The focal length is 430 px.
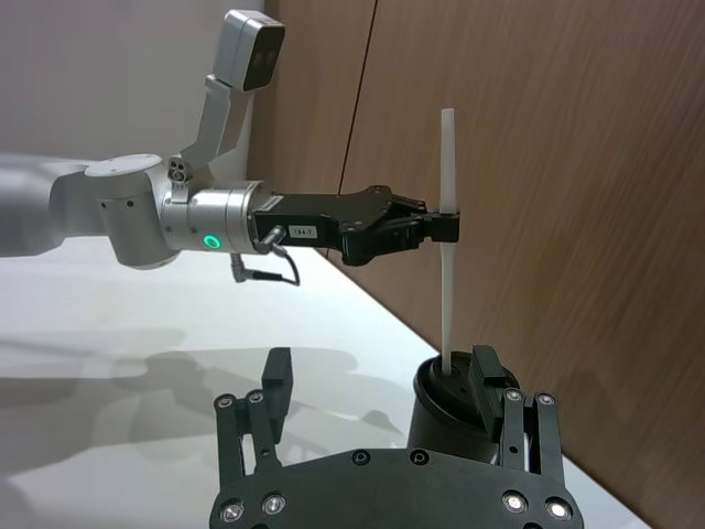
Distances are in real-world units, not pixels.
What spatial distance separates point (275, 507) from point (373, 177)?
57.6 centimetres

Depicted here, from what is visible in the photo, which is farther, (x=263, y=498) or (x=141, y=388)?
(x=141, y=388)

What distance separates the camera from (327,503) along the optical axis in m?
0.109

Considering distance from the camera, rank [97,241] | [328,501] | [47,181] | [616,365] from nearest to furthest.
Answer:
[328,501] < [47,181] < [616,365] < [97,241]

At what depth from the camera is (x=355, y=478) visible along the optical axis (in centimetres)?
11.4

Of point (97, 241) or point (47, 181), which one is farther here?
point (97, 241)

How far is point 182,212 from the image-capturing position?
323 millimetres

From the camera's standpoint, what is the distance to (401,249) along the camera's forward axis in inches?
11.30

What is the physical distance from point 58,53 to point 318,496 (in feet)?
3.023

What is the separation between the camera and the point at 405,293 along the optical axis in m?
0.619

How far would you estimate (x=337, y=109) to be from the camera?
70.7cm

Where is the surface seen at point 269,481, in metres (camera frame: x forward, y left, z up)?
(0.114, 0.023, -0.057)

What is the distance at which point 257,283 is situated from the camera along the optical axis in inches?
25.48

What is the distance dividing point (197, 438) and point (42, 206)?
0.731 ft

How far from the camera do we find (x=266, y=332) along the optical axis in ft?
1.761

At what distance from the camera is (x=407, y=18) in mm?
561

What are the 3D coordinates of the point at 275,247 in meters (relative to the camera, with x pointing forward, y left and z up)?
(0.297, 0.054, 0.012)

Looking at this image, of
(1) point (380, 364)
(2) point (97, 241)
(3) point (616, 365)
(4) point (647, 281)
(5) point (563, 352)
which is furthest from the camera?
(2) point (97, 241)

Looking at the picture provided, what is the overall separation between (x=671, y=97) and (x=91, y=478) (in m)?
0.540

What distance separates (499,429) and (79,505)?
314 millimetres

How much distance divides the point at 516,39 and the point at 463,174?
0.491 feet

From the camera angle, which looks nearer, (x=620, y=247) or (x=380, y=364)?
(x=620, y=247)

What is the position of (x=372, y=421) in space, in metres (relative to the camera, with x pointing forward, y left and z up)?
(0.434, -0.018, -0.158)
